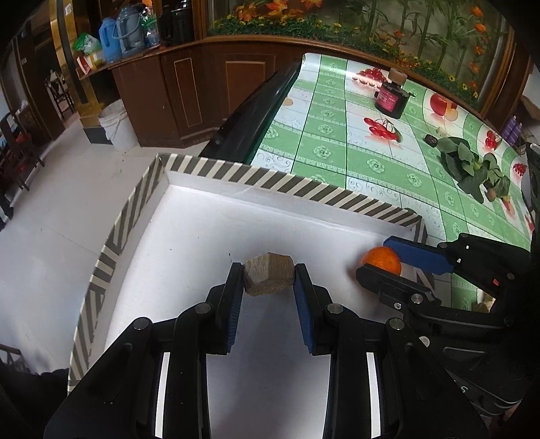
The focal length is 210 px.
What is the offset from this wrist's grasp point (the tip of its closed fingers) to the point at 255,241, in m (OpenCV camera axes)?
(-0.008, -0.020, 0.021)

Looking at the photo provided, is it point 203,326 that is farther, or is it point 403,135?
point 403,135

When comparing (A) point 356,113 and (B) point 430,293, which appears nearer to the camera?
(B) point 430,293

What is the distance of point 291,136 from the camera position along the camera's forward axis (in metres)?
0.236

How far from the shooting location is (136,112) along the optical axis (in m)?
1.064

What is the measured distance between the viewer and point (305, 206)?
0.158m

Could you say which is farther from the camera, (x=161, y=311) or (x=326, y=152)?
(x=326, y=152)

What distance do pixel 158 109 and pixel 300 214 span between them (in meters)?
1.330

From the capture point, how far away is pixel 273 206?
16.4cm

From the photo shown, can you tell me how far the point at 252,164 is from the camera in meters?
0.203

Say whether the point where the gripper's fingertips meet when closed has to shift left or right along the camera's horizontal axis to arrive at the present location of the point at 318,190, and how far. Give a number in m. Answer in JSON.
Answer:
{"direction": "right", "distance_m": 0.036}

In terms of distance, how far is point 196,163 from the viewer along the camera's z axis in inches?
5.64

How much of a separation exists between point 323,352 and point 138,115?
156.3cm

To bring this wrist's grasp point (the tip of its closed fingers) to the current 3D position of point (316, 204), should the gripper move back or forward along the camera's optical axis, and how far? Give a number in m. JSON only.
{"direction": "forward", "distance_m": 0.023}

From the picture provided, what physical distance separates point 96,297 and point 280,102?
0.318 m

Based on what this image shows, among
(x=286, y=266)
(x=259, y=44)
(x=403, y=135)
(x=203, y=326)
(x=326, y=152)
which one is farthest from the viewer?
(x=259, y=44)

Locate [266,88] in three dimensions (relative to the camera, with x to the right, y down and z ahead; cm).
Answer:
(-0.2, -22.6, 30.5)

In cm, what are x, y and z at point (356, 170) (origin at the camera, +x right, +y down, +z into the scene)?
(10.0, -5.7, 21.4)

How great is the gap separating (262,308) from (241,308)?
0.014 metres

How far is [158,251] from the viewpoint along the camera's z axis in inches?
5.43

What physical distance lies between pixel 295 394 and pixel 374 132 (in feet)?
1.072

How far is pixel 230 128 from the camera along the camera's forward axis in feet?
0.798

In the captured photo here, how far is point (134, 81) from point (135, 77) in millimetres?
29

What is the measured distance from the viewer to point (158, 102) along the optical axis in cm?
99.8

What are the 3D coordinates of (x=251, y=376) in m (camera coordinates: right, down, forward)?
(-0.010, 0.098, 0.104)

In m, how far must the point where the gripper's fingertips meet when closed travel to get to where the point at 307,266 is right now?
0.033

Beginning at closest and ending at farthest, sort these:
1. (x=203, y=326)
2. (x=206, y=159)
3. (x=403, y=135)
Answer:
1. (x=203, y=326)
2. (x=206, y=159)
3. (x=403, y=135)
